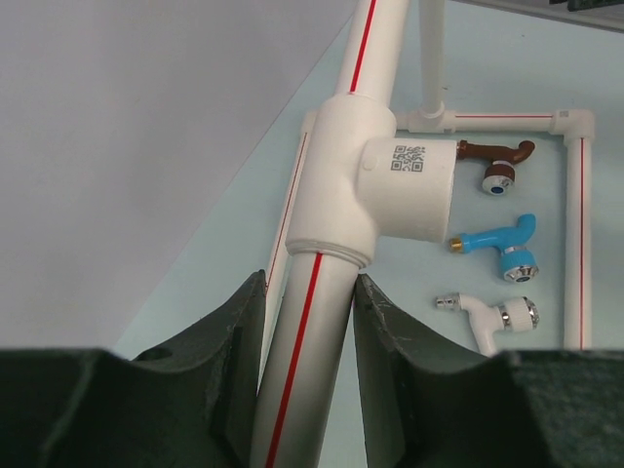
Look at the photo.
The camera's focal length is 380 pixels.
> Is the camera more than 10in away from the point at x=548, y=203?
yes
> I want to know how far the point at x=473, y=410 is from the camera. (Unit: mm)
It's roughly 45mm from the lens.
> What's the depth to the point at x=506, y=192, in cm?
Close to 50cm.
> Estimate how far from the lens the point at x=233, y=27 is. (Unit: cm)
The point at x=233, y=27 sits about 52cm away.
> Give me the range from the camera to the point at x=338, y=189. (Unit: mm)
Somewhere near 131mm.
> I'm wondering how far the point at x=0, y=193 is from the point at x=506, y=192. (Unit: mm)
Around 589mm.
